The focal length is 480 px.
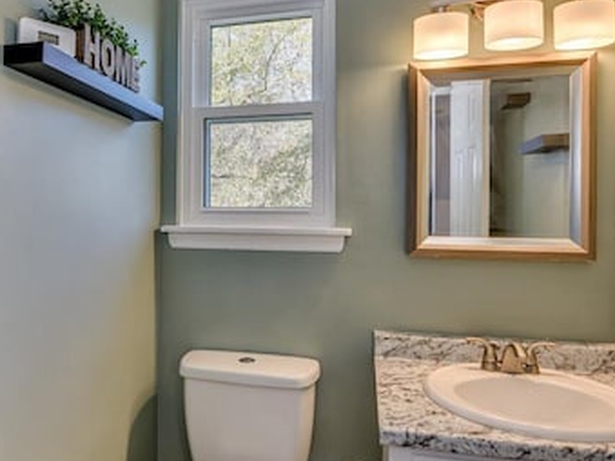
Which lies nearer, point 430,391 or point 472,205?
point 430,391

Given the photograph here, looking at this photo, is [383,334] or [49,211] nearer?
[49,211]

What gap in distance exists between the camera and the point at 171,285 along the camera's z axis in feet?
5.96

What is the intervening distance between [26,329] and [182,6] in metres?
1.39

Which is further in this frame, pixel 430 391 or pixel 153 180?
pixel 153 180

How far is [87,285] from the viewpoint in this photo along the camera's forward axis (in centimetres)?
132

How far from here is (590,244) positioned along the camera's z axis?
1710 millimetres

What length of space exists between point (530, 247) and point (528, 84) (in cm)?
53

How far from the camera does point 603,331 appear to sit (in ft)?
5.71

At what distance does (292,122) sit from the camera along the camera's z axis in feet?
6.07

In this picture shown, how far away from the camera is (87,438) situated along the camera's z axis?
1.32 m

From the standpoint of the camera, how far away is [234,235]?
1.77m

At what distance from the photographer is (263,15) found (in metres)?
1.85

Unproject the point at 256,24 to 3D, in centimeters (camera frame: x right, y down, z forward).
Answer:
(-21, -80, 187)

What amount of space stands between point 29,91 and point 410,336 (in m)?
1.38

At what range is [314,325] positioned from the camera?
70.3 inches

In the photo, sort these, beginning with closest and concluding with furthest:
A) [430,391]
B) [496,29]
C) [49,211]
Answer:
[49,211] < [430,391] < [496,29]

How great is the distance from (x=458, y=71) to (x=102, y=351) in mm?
1472

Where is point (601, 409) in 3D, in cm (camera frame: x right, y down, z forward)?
(71, 45, 140)

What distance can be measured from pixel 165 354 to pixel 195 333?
0.15 m

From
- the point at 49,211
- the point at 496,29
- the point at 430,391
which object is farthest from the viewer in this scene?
the point at 496,29

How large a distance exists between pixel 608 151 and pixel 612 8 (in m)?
0.42

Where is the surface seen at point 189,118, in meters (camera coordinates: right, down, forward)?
(-0.47, -0.44, 1.84)
